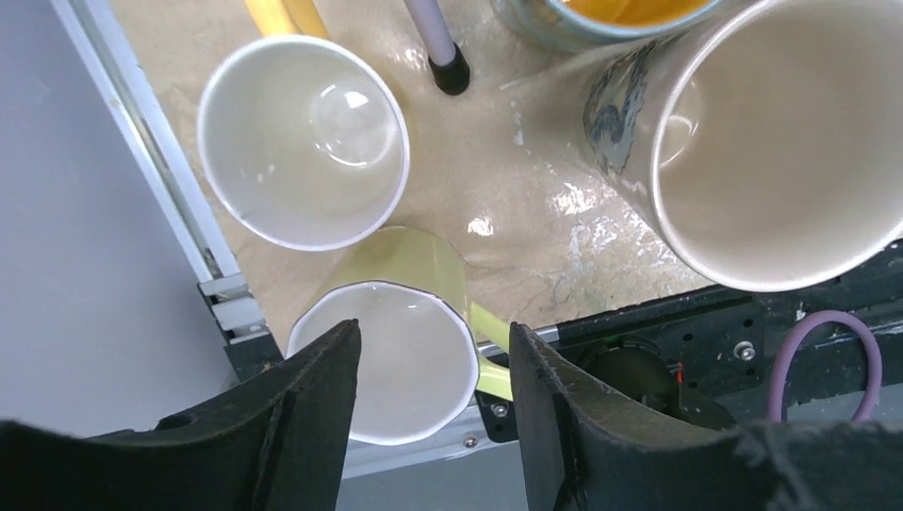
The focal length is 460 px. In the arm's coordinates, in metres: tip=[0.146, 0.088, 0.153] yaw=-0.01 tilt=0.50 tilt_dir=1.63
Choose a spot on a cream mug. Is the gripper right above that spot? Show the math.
Cream mug: pixel (396, 286)
Going straight down, the gripper lands at: (441, 286)
Error right in the image ≈ -0.017 m
Error up in the image ≈ 0.001 m
Image right, in the arm's axes = (cos(yaw), sin(yaw)) = (cos(-0.01), sin(-0.01)) = (1.000, -0.010)
Image up, in the arm's axes = (-sin(yaw), cos(yaw)) = (0.010, 1.000)
Move = error right * image right + error up * image up = -0.017 * (1.000, -0.010) + 0.001 * (0.010, 1.000) = (-0.017, 0.001) m
Goal = tip + move = (0.146, 0.088) + (-0.017, 0.001) = (0.129, 0.089) m
Distance to move = sqrt((-0.017)^2 + 0.001^2) = 0.017 m
Lined up (within 0.02 m)? 0.017 < 0.02, so yes
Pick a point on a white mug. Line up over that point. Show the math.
White mug: pixel (741, 127)
Going straight down, the gripper lands at: (441, 286)
Error right in the image ≈ 0.144 m
Error up in the image ≈ 0.061 m
Image right, in the arm's axes = (cos(yaw), sin(yaw)) = (cos(-0.01), sin(-0.01)) = (1.000, -0.010)
Image up, in the arm's axes = (-sin(yaw), cos(yaw)) = (0.010, 1.000)
Move = error right * image right + error up * image up = 0.144 * (1.000, -0.010) + 0.061 * (0.010, 1.000) = (0.145, 0.060) m
Goal = tip + move = (0.146, 0.088) + (0.145, 0.060) = (0.291, 0.148) m
Distance to move = sqrt(0.145^2 + 0.060^2) = 0.157 m
Lined up before the move (within 0.02 m)? 0.157 >= 0.02, so no
